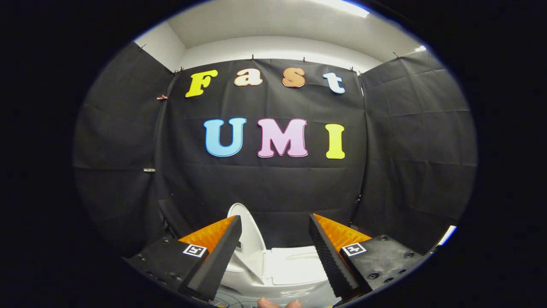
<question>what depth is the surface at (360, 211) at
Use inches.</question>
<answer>40.2 inches</answer>
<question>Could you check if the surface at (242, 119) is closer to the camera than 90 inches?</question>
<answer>Yep</answer>
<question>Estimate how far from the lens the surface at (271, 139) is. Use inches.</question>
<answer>39.9 inches</answer>
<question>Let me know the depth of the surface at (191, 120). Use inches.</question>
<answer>38.3 inches</answer>
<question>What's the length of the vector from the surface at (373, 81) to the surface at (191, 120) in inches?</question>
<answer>68.8 inches</answer>
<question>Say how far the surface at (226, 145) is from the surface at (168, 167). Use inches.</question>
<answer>24.7 inches</answer>
